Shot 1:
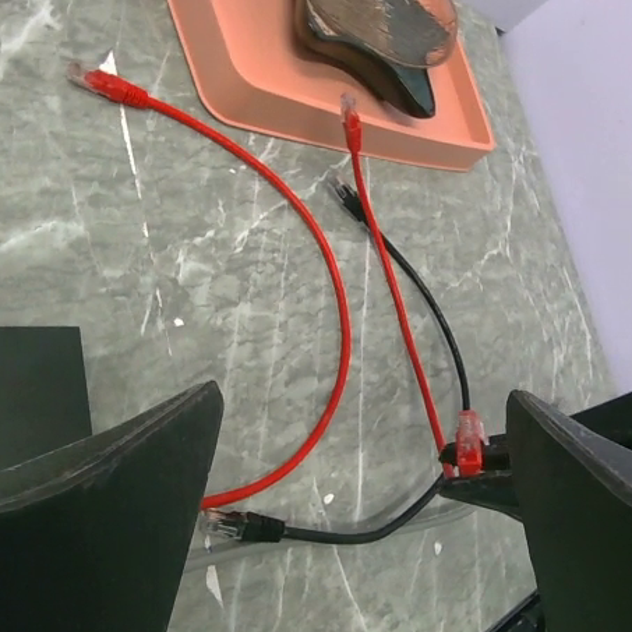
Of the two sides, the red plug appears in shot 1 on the left.
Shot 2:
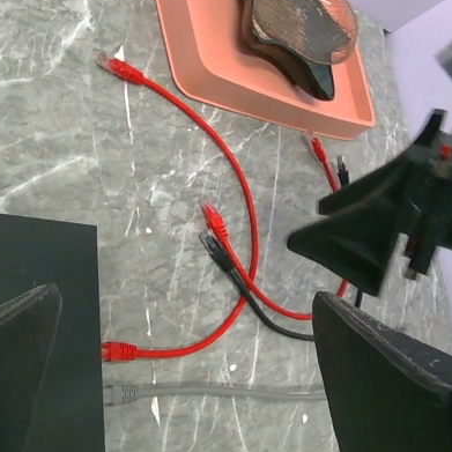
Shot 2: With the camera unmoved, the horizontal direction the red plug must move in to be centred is right.
